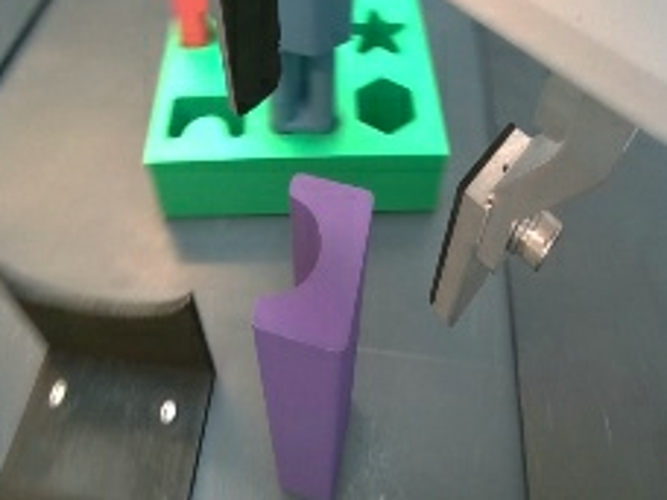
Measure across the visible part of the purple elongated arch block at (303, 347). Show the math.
Real size ≈ 15.1 cm
Opposite edges: (288, 489), (322, 181)
Size in pixels = sqrt((322 - 288)^2 + (489 - 181)^2) = 310 px
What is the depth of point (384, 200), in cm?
37.5
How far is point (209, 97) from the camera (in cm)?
37.4
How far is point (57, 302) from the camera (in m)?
0.273
